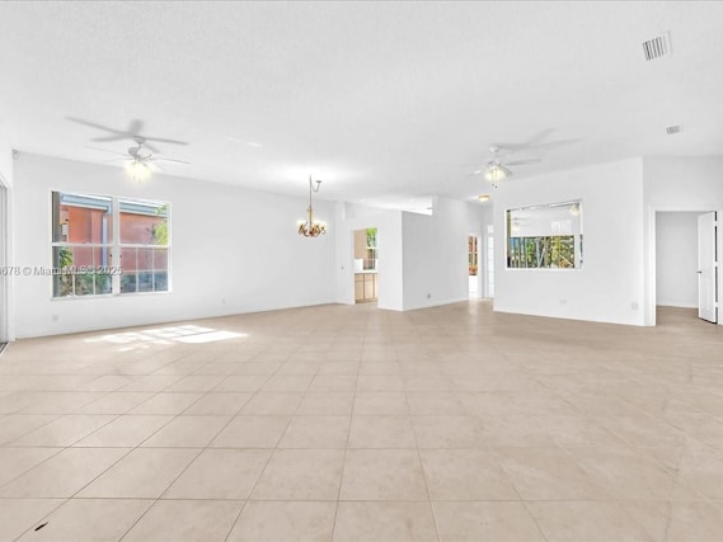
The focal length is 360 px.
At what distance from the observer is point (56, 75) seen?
3603mm

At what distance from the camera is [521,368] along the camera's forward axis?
3892mm

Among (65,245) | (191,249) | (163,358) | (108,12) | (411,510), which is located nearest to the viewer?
(411,510)

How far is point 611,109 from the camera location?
4.41 meters

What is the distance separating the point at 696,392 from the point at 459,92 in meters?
3.65

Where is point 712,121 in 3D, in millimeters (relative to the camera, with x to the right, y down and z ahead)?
(4708, -2011, 4752)

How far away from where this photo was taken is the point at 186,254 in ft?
25.6

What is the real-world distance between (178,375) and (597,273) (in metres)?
7.34

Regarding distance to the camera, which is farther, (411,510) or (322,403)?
(322,403)

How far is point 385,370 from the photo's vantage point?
3947 mm

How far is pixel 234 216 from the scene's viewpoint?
860cm

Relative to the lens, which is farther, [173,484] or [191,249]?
[191,249]

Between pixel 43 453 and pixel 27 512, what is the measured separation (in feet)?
2.22

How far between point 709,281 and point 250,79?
28.2 feet

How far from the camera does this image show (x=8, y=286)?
5.78 meters

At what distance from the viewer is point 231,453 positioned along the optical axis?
2.22 meters

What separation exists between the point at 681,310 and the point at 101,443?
418 inches

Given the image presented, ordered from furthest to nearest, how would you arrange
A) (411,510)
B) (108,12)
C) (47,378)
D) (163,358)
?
(163,358), (47,378), (108,12), (411,510)

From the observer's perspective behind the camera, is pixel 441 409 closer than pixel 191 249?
Yes

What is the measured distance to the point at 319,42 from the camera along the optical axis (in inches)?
120

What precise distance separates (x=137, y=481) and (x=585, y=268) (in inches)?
306

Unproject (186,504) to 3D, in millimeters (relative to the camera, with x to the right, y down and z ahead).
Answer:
(-841, 1123, 1741)

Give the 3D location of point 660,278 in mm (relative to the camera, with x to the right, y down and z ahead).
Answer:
(7336, 188, 8717)
